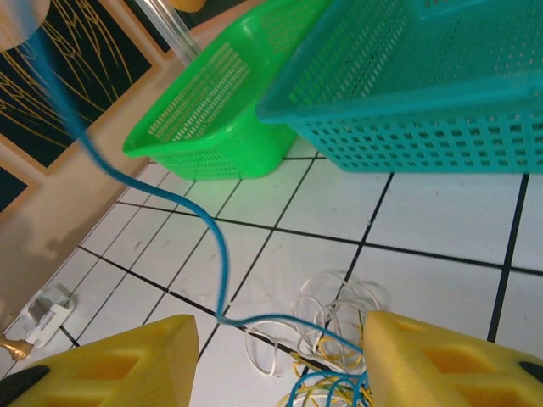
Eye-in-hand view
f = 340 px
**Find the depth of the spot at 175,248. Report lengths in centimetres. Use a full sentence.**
The spot at 175,248 appears at a camera distance of 41.8 centimetres.

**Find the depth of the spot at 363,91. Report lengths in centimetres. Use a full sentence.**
The spot at 363,91 appears at a camera distance of 37.5 centimetres.

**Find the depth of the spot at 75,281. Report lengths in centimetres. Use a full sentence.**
The spot at 75,281 appears at a camera distance of 50.2 centimetres.

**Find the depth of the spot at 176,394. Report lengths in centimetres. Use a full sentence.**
The spot at 176,394 appears at a camera distance of 7.7 centimetres.

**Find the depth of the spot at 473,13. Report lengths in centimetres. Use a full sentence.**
The spot at 473,13 appears at a camera distance of 39.5 centimetres.

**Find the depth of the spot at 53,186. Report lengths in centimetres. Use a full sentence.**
The spot at 53,186 appears at a camera distance of 61.6 centimetres.

